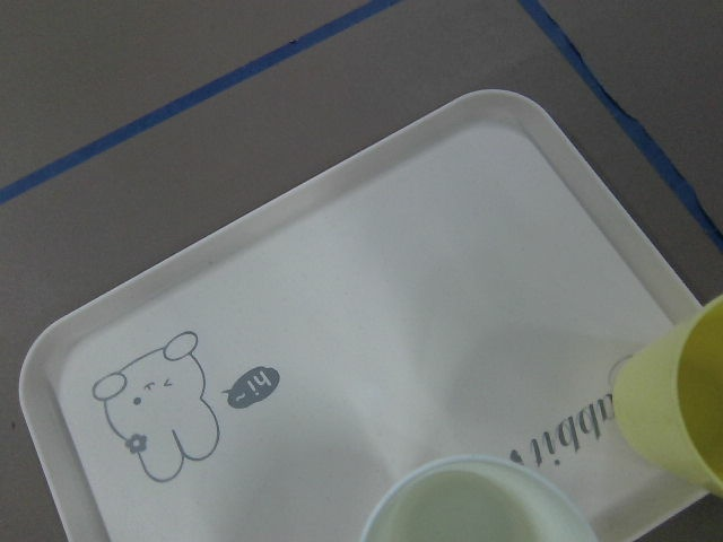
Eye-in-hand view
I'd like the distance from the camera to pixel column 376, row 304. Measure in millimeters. 264 millimeters
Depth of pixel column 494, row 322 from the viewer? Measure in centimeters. 25.6 centimeters
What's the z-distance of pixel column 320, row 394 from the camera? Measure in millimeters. 255 millimeters
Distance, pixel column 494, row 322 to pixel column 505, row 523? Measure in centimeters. 9.0 centimeters
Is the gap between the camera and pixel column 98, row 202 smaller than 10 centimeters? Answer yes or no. no
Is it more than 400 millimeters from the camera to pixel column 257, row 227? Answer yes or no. no
